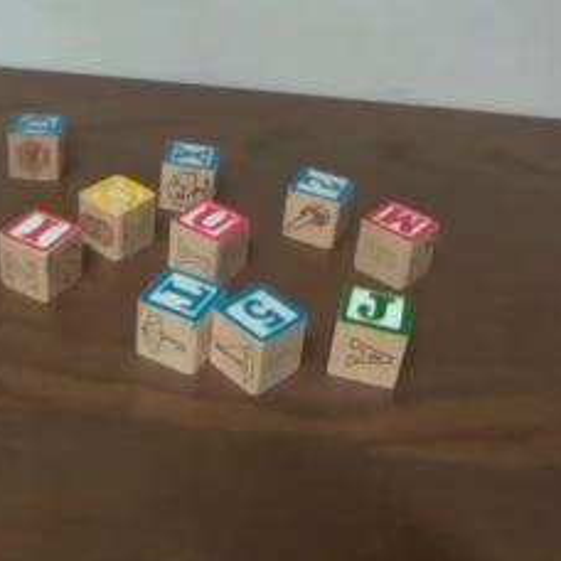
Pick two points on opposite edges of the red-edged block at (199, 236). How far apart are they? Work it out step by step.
True size ~ 4.2 cm
Endpoints: (171, 227), (248, 252)
Size in pixels = sqrt((248 - 171)**2 + (252 - 227)**2) = 81 px
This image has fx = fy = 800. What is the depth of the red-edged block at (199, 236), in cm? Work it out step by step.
Depth = focal length * true size / size in pixels = 800 * 4.2 / 81 = 41.5 cm
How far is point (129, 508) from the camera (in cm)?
29.1
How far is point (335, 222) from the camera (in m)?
0.431
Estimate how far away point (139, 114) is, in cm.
57.5
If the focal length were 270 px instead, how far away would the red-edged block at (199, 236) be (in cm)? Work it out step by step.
Depth = focal length * true size / size in pixels = 270 * 4.2 / 81 = 14.0 cm
